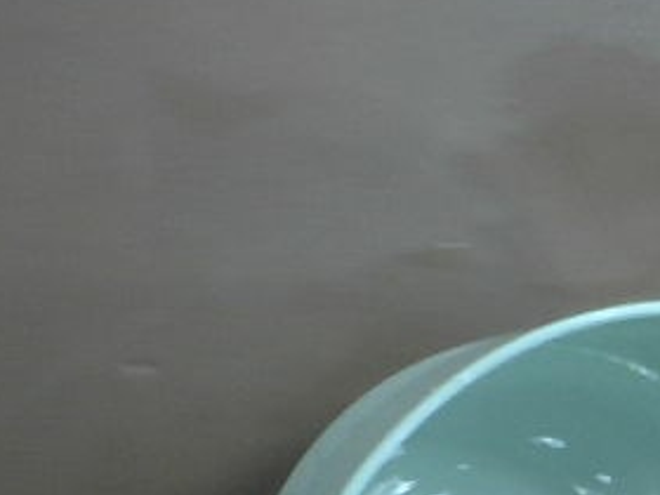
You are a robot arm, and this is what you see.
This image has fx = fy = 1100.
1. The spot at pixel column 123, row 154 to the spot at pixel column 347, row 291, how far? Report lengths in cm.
4.7 centimeters
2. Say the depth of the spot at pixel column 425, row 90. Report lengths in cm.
20.0 centimeters
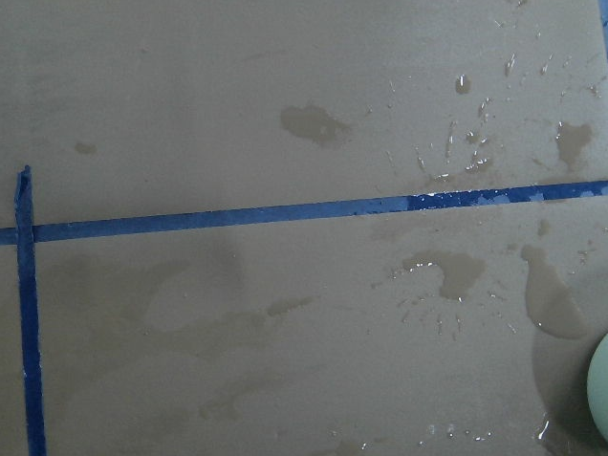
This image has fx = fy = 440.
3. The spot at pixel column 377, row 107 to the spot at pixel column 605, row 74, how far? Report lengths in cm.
16.7 centimeters
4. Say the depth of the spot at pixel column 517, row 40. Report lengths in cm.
30.5 centimeters
